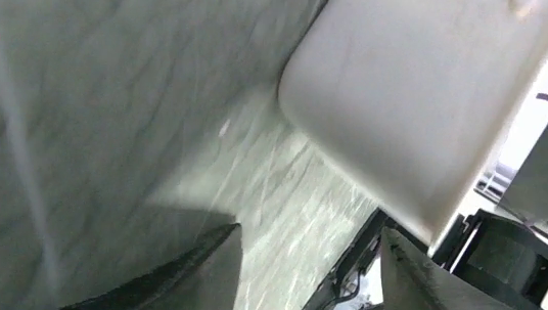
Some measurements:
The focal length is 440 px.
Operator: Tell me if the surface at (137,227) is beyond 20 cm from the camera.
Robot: Nope.
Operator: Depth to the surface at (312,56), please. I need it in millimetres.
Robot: Approximately 122 mm.
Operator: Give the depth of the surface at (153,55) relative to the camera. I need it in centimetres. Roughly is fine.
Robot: Approximately 8 cm.
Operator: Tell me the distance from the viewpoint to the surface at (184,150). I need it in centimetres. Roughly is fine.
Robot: Approximately 11 cm.
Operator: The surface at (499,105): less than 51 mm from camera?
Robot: Nope.
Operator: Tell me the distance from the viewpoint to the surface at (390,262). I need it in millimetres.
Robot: Approximately 122 mm.
